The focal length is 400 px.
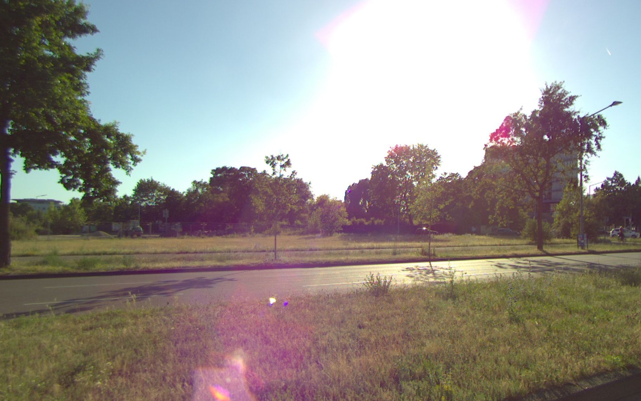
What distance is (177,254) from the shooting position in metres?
19.6

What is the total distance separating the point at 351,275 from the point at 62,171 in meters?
11.8

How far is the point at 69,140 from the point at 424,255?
1674 cm

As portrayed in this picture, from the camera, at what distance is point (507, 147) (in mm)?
26478

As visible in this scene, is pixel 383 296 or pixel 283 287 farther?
pixel 283 287

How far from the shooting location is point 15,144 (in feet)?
44.1

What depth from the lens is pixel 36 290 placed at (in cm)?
990

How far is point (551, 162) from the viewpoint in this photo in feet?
94.8

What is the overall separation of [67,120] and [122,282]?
20.0 feet

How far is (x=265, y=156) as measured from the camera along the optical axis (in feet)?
59.8

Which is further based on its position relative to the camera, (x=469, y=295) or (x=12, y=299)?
(x=12, y=299)

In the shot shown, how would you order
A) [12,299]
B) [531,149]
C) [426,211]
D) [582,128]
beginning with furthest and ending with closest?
1. [531,149]
2. [582,128]
3. [426,211]
4. [12,299]

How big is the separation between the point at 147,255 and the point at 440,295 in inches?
623

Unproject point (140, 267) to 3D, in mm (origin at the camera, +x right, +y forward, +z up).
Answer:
(-6596, 14755, -2388)

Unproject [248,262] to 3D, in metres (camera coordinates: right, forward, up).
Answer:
(-2.96, 16.62, -2.49)

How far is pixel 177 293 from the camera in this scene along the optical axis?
30.6ft

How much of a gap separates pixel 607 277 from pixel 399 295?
219 inches

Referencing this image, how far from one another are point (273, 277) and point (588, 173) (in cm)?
2517

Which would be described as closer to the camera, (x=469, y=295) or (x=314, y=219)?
(x=469, y=295)

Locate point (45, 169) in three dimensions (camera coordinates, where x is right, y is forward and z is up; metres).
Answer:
(-11.07, 16.46, 1.18)

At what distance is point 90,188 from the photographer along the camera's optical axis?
15.7 m

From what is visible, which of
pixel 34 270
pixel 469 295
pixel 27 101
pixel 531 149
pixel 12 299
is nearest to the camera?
pixel 469 295

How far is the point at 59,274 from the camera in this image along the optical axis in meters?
13.4
